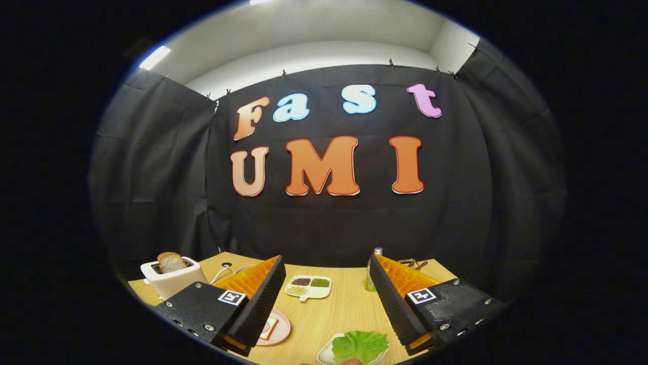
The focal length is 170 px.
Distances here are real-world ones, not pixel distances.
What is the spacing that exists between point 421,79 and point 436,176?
75.2 cm

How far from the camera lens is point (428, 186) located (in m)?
0.686

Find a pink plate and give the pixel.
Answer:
(281, 328)

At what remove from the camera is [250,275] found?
10.0 cm

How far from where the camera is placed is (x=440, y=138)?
2.223 ft

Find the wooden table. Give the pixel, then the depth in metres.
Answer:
(349,304), 0.384 metres

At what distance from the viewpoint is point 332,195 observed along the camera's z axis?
0.789 meters

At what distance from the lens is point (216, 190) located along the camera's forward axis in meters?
1.000

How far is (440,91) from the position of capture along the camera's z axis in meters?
0.681

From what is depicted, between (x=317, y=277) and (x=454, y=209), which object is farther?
(x=454, y=209)

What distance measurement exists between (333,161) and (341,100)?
0.432 metres

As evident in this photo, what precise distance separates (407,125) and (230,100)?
1.403 meters

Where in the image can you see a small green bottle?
(371, 276)

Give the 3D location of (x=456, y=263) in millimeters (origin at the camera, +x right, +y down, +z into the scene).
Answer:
(704, 466, 612)

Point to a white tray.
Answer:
(326,354)

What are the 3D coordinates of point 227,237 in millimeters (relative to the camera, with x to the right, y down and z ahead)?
(-751, 410, 1017)

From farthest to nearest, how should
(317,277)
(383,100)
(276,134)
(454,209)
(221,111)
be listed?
(221,111), (276,134), (383,100), (454,209), (317,277)

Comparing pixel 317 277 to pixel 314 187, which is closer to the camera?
pixel 317 277

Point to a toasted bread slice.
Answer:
[171, 261]

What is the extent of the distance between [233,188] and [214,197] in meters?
0.210

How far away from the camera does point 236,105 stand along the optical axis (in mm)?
1029

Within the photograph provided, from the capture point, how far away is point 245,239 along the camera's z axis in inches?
37.95

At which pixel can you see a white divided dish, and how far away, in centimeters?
[309,287], 48.5 centimeters
